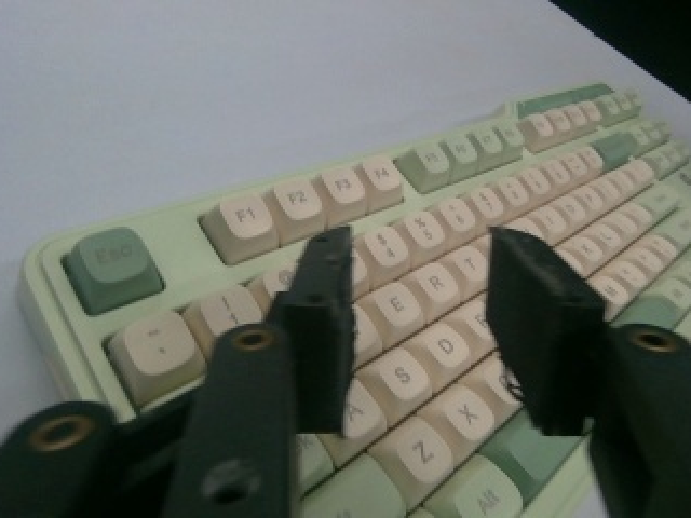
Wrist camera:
nearer of the letter keys @ [424, 314] and point [126, 480] - point [126, 480]
which farther point [154, 96] or the green Esc key @ [113, 264] - point [154, 96]
estimated depth of point [156, 450] - 6.8 centimeters
depth to point [534, 167] - 21.9 centimeters
point [383, 344] depth from viewpoint - 13.9 centimeters
point [413, 441]-to-point [627, 106] depth gap - 17.0 centimeters
distance from the green Esc key @ [113, 264] to the letter keys @ [424, 314] - 9.0 centimeters
